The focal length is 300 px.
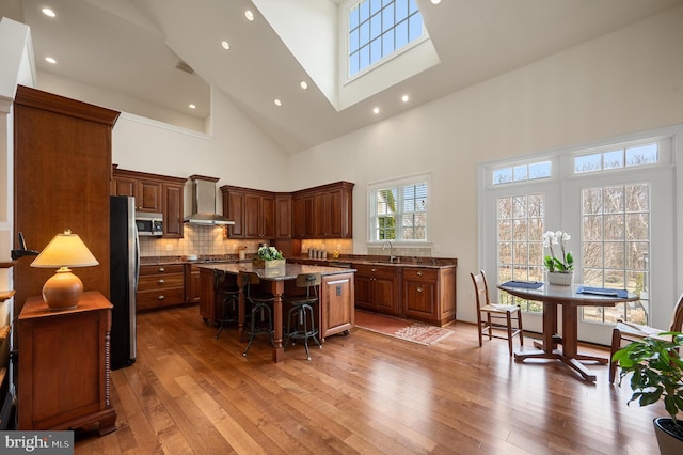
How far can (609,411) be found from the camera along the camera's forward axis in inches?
87.0

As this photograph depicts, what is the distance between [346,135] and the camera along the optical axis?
6543mm

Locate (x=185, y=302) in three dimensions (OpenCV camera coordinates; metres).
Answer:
(-2.94, 1.41, 5.69)

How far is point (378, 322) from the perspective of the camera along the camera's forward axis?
464 cm

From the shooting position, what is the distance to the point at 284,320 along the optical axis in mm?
4016

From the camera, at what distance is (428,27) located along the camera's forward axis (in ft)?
13.4

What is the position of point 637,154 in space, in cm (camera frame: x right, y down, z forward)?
(327, -81, 334)

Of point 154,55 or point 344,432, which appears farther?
point 154,55

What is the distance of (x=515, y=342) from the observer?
371 cm

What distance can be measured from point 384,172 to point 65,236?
4723 millimetres

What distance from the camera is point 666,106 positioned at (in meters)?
3.11

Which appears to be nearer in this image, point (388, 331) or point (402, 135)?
point (388, 331)

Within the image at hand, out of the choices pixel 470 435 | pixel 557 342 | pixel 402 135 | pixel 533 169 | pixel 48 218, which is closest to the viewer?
pixel 470 435

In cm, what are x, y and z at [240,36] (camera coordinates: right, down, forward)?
(-176, -333, 529)

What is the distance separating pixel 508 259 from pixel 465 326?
1.15 m

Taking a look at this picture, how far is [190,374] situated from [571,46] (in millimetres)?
5616

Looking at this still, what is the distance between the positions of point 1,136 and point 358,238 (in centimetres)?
504

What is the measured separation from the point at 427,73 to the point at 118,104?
6.62 m

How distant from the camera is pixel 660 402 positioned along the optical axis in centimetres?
233

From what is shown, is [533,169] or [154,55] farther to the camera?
[154,55]

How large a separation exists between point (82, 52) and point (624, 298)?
881cm

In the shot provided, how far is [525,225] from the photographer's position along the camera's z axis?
416 cm

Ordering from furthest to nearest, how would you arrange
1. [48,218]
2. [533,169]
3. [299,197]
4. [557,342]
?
[299,197] > [533,169] > [557,342] > [48,218]
